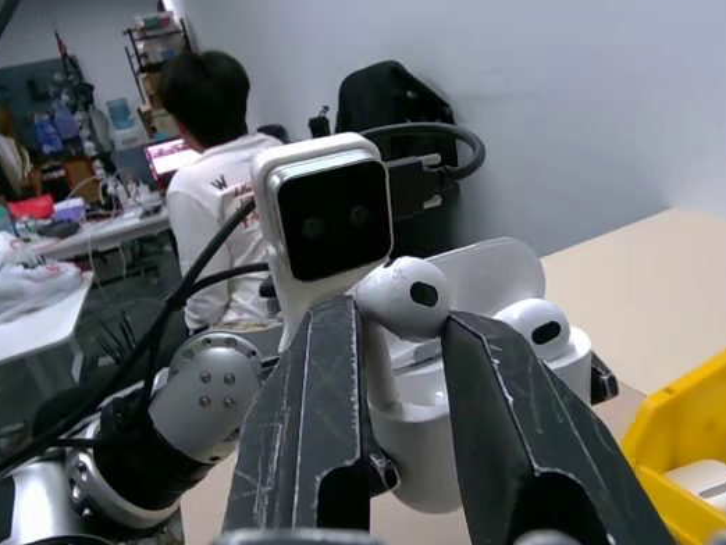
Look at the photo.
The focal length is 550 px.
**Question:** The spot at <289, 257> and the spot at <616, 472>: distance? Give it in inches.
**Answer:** 5.7in

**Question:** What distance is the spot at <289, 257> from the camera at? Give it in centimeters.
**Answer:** 19.3cm

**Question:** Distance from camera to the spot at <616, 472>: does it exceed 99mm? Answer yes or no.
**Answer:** no

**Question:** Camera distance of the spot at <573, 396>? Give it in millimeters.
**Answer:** 69mm

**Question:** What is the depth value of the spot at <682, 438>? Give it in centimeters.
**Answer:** 36.1cm

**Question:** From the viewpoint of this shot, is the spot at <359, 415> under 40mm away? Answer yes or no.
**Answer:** no

